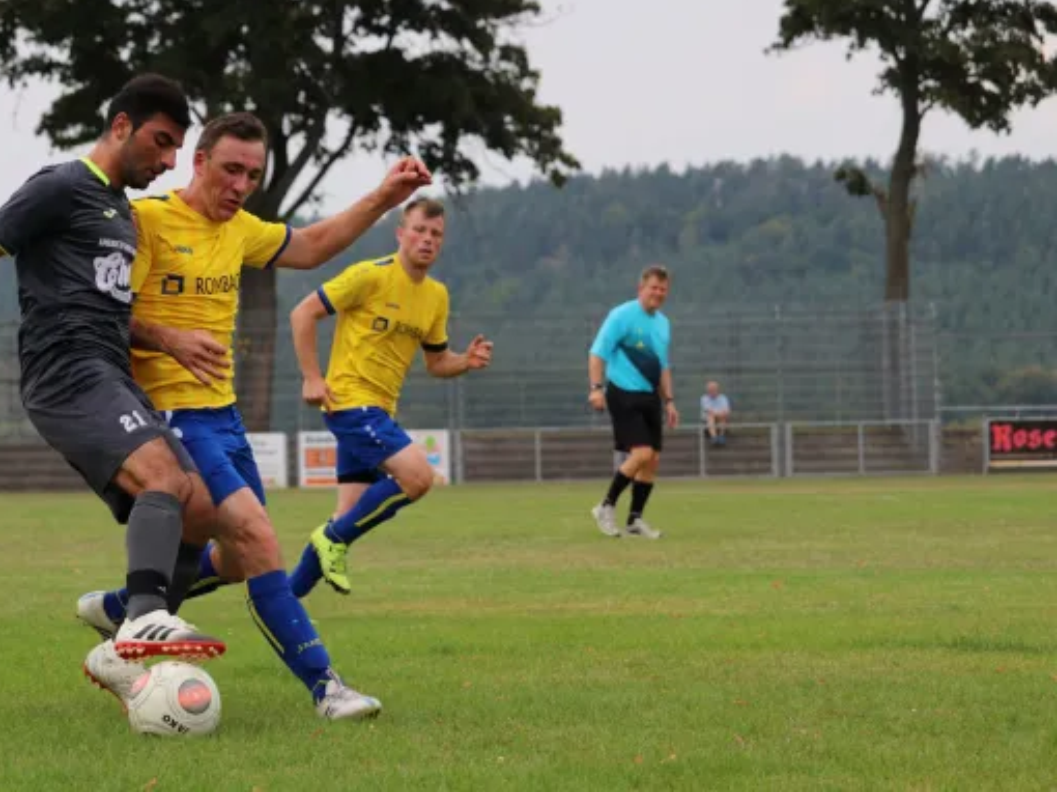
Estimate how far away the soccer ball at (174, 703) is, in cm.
665.6
